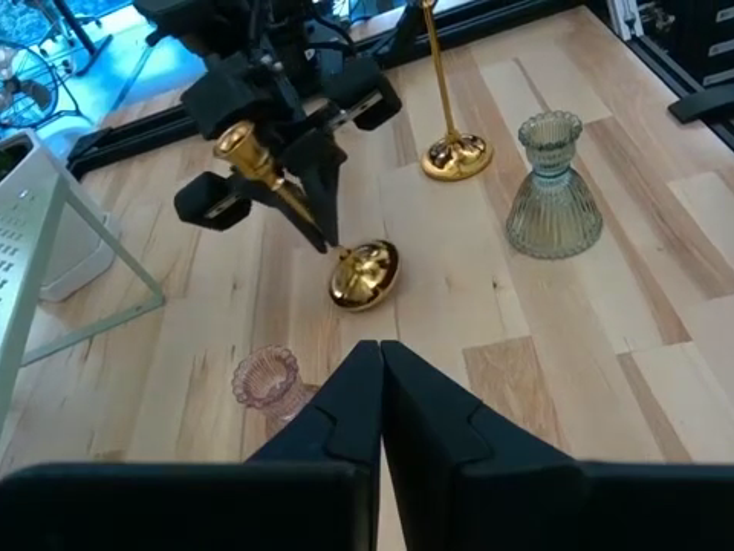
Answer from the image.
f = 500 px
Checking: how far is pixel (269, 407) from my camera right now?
0.27 m

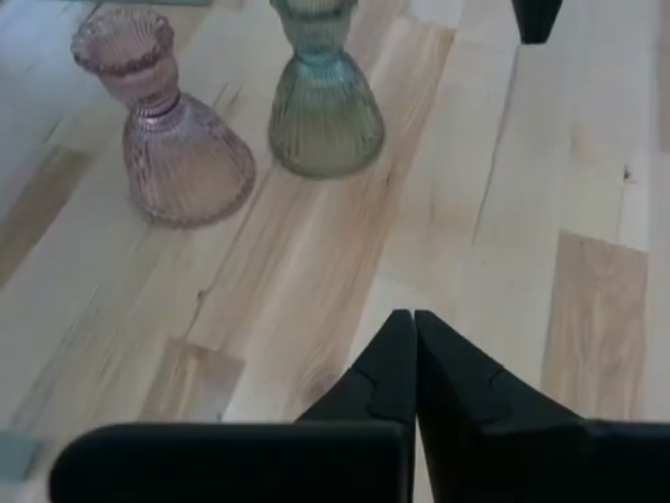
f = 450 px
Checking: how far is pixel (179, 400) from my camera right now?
0.22 m

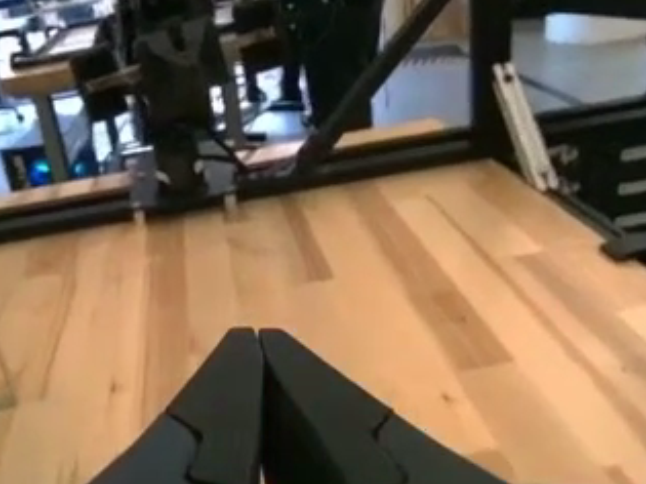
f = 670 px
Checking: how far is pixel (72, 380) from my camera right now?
0.51 m

